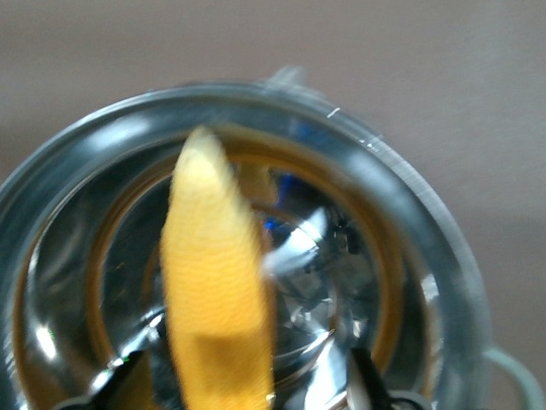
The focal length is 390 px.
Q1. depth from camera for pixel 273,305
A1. Around 0.231 m.

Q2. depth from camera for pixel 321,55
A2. Around 0.287 m.

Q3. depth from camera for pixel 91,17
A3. Around 0.298 m.

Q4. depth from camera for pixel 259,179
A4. Around 0.213 m.

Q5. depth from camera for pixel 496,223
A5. Around 0.285 m.

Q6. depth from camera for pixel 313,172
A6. Around 0.200 m.

